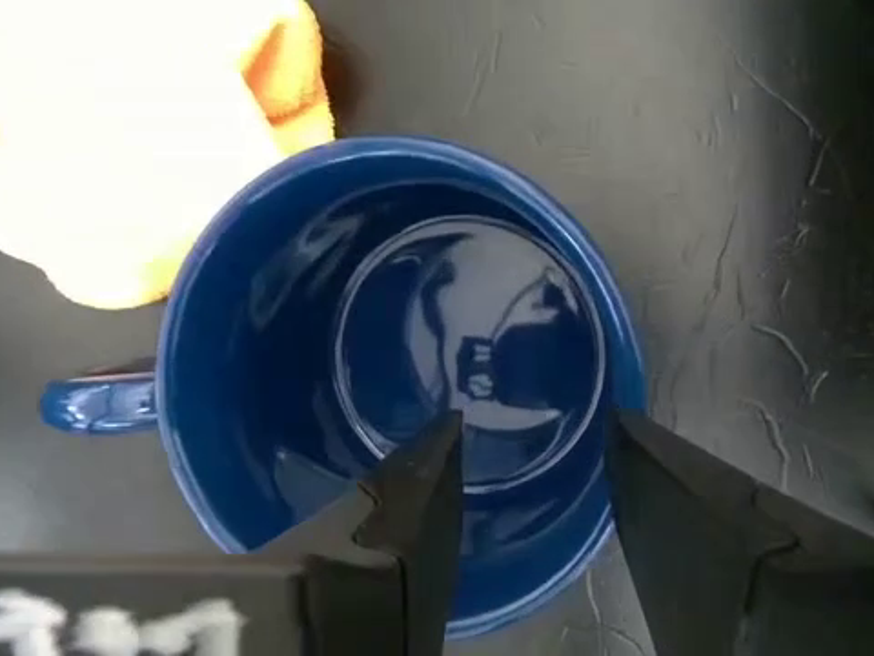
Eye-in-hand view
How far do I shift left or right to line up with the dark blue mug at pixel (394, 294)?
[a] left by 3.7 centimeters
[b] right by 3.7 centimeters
[a] left by 3.7 centimeters
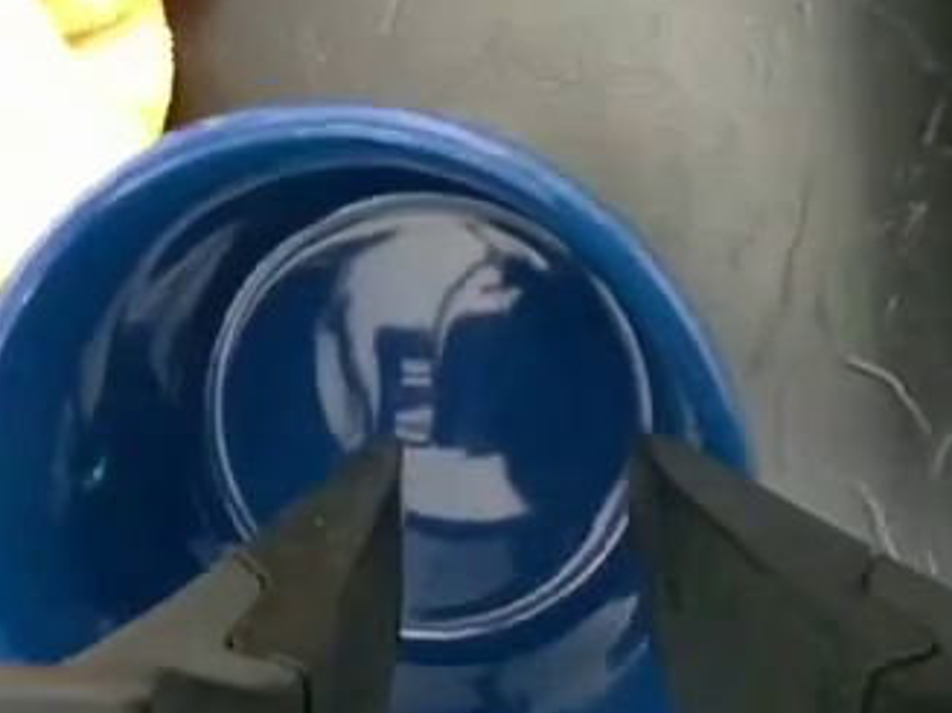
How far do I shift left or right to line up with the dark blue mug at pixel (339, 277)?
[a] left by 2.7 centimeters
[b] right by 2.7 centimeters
[a] left by 2.7 centimeters
